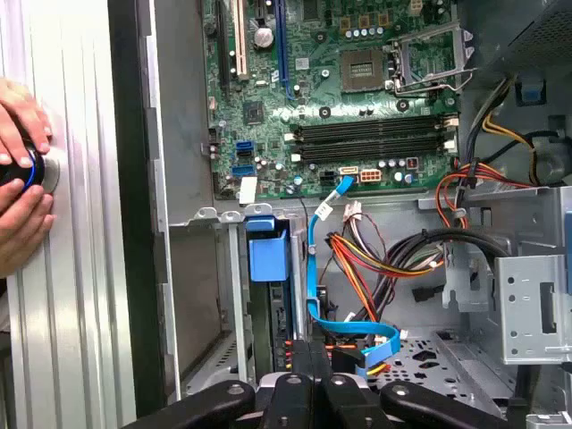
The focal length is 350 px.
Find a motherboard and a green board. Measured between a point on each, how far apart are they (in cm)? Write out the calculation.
Motherboard: at (328, 89), depth ≈ 34.8 cm
Green board: at (318, 40), depth ≈ 34.8 cm
Difference across the image ≈ 5.0 cm
Depth difference = 34.8 - 34.8 = 0.0 cm
Straight-line distance = √(difference across the image² + depth difference²) = √(5.0² + 0.0²) = 5.0 cm
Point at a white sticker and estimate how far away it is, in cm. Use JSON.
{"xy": [248, 183], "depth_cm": 30.8}
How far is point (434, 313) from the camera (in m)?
0.356
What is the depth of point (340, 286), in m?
0.364
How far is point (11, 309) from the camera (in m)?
0.406
